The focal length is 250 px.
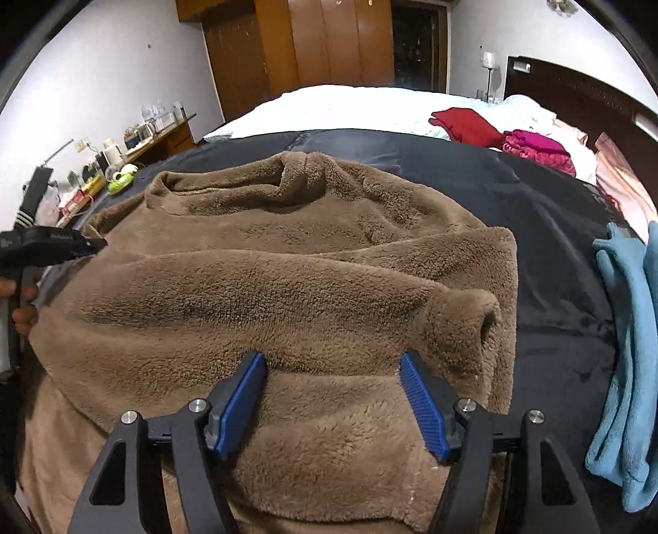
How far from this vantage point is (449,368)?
0.095 m

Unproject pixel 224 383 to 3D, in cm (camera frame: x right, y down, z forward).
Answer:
(-4.1, 3.6, 8.6)

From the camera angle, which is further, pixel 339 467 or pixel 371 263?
pixel 371 263

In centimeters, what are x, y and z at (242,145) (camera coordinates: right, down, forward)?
(-16.5, -26.7, 39.3)

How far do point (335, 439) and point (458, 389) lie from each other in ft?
0.177

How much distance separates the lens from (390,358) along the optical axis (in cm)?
11.2

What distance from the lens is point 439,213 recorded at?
0.157 meters

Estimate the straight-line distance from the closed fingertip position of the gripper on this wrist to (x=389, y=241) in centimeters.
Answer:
8.3

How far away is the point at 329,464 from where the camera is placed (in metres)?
0.076

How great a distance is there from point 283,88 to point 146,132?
1.781 metres

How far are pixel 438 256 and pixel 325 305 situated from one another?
63 millimetres

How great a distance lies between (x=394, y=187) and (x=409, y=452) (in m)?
0.177

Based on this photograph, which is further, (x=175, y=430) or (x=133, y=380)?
(x=133, y=380)

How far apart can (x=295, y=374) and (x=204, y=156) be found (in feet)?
1.548

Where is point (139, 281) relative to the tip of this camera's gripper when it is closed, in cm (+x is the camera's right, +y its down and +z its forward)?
(-12.9, -4.2, 0.3)

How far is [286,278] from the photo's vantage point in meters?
0.124

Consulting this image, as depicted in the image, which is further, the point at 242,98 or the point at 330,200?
the point at 242,98

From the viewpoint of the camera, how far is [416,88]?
2.889m

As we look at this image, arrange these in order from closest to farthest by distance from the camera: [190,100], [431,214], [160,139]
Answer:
[431,214]
[160,139]
[190,100]

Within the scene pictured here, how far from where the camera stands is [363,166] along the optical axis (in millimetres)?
208

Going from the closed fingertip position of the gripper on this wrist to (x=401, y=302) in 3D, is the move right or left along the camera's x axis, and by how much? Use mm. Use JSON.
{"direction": "right", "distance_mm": 31}

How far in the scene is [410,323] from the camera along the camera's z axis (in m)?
0.111

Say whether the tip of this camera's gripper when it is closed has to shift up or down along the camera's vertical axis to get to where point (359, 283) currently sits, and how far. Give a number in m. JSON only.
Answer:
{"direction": "up", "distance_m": 0.039}

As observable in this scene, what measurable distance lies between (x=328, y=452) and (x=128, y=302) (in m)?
0.151

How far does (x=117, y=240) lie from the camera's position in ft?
0.765

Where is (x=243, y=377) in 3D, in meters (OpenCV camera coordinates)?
(-0.035, 0.035, 0.091)

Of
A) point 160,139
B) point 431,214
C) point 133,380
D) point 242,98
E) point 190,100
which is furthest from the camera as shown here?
point 242,98
